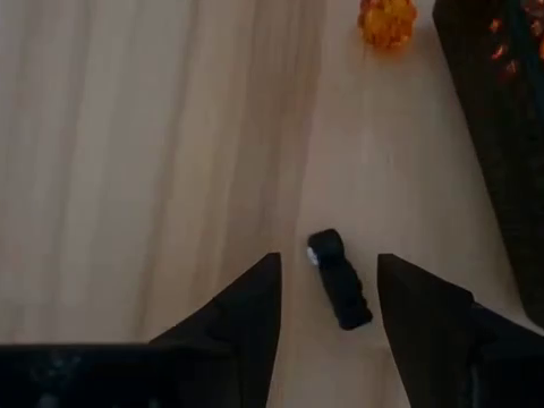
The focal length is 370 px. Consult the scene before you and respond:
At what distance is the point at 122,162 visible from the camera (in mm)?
141

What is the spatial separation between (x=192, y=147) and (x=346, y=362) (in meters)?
0.098

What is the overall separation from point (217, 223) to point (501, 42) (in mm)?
112

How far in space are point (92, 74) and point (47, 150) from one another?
0.033 m

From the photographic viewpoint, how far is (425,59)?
146 millimetres

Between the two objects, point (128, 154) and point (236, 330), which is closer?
point (236, 330)

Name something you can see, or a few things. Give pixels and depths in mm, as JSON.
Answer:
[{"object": "orange trinket", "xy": [387, 20], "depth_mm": 138}]

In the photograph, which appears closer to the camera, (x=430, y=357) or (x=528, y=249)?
(x=430, y=357)

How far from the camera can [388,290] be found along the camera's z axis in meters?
0.095

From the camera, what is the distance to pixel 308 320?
13.4 cm

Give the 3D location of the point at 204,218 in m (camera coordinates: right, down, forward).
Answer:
(-0.025, 0.005, 0.139)

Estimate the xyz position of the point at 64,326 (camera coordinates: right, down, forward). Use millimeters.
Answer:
(-72, 43, 134)

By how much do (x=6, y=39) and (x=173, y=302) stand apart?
0.117m

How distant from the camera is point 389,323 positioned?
0.095 m

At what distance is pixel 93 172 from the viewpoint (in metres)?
0.140

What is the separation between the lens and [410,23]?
5.44 inches

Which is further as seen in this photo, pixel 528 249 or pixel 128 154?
pixel 128 154

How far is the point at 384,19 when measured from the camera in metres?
0.138
